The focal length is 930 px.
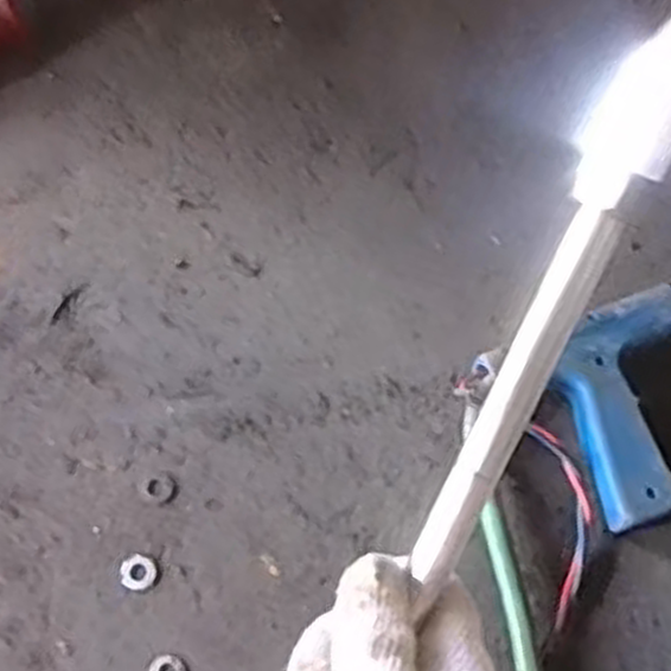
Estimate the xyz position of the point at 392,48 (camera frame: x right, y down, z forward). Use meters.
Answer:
(0.048, -0.252, 0.830)

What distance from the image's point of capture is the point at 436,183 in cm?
78.6

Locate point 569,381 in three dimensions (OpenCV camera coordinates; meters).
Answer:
(0.163, 0.033, 0.678)

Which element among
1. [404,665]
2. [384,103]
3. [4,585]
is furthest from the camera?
[384,103]

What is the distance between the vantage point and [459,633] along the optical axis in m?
0.321

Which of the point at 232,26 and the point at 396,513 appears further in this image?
the point at 232,26

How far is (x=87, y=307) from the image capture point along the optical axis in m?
0.714

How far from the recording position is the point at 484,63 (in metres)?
0.840

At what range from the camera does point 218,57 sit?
0.815 meters

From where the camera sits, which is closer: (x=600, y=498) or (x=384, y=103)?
(x=600, y=498)

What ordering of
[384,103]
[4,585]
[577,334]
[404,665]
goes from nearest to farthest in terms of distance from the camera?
[404,665] < [4,585] < [577,334] < [384,103]

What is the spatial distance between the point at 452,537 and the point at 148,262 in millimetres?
470

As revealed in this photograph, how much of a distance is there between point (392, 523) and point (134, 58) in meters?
0.454

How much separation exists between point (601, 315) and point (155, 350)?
33.0cm

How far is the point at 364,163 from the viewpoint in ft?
2.574

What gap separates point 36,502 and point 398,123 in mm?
430

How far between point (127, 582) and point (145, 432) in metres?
0.110

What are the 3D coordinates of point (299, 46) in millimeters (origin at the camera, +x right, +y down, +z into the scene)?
(-34, -254, 825)

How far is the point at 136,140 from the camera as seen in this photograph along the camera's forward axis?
0.770 meters

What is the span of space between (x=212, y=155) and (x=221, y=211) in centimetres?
5.2

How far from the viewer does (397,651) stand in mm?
306

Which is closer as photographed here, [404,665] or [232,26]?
[404,665]

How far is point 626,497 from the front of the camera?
0.658 meters
